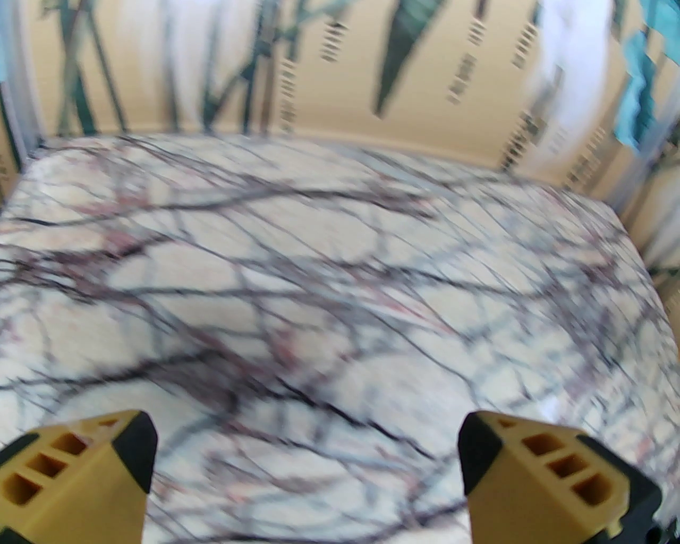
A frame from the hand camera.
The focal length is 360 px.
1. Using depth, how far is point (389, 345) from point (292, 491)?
0.143 m
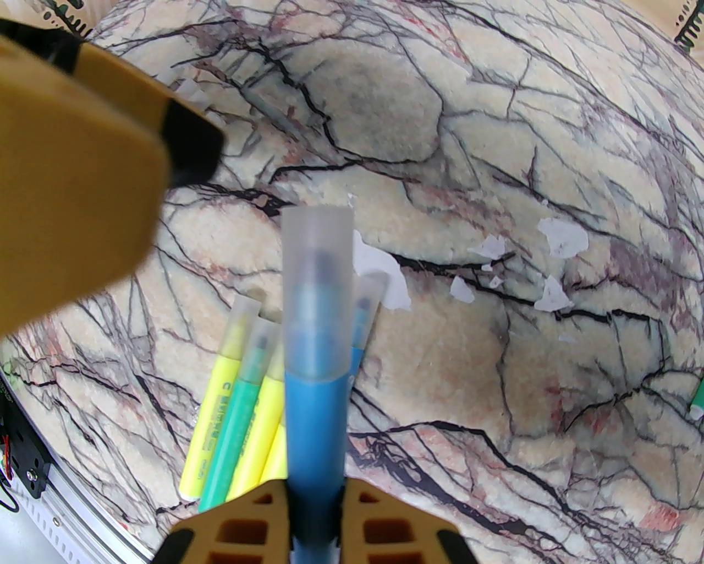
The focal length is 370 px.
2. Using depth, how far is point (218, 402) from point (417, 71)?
0.245 m
